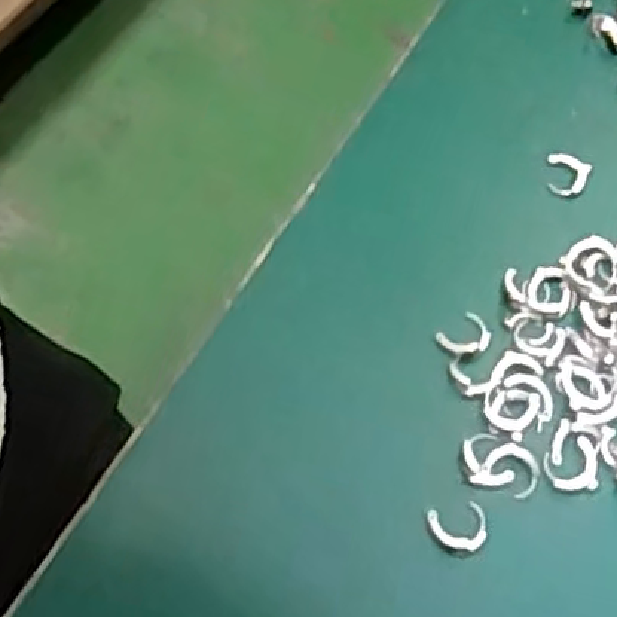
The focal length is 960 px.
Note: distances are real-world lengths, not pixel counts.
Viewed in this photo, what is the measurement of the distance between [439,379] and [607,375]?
0.045 metres

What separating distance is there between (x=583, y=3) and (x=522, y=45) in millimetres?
28

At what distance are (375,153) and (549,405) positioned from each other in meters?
0.092

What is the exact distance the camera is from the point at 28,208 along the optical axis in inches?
46.08

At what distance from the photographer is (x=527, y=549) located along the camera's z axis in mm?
253

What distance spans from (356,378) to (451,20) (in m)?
0.128

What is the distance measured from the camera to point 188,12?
1249 millimetres

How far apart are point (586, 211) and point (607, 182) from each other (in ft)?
0.043

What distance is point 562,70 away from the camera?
1.007ft

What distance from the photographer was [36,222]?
3.835ft

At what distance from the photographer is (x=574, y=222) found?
0.285m

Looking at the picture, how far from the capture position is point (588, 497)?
0.256m

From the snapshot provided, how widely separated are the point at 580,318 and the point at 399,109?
0.088 meters

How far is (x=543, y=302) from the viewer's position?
27.5 cm

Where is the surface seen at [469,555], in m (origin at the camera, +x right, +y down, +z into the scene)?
(0.041, 0.060, 0.253)

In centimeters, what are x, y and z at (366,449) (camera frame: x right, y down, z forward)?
(1.6, 3.6, 26.4)

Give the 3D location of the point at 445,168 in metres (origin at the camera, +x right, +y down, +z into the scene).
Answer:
(0.043, -0.044, 0.297)

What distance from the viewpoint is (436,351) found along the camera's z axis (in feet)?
0.893
